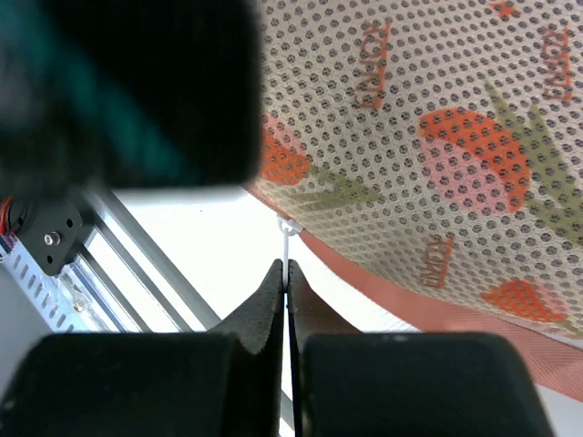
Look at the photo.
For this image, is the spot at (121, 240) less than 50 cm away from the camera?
yes
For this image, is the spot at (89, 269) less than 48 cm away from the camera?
yes
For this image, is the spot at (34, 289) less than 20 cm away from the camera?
no
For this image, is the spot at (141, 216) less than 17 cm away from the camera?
no
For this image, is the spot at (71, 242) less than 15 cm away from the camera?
no
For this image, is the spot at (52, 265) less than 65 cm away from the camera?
yes
